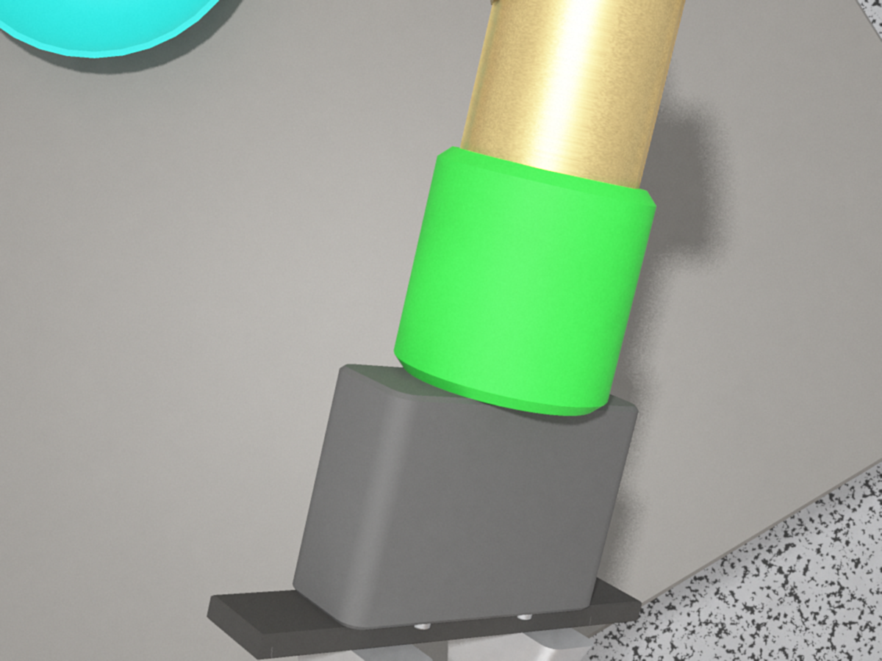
- Under 49 centimetres from the camera, pixel <301, 476>?
[1] No
[2] Yes
- 1
- Pixel <148, 194> closer than 160 centimetres to the lens?
[1] No
[2] Yes
- 2
- Is it the case that pixel <51, 199> lies farther from the camera than pixel <608, 439>?
[1] No
[2] Yes
- 2
- Report the depth value at pixel <46, 12>.
[1] 172.2 centimetres
[2] 68.8 centimetres
[3] 43.5 centimetres
[4] 108.9 centimetres
- 2
- Along the viewing direction, how far away is pixel <655, 224>?
[1] 69.4 centimetres
[2] 41.3 centimetres
- 1
- Give an estimate of the distance between pixel <655, 224> and pixel <148, 194>.
[1] 25.8 centimetres
[2] 55.2 centimetres
- 1
- how far away is pixel <3, 4> from the camera in this shot
[1] 67.8 centimetres
[2] 104.4 centimetres
[3] 160.9 centimetres
- 1
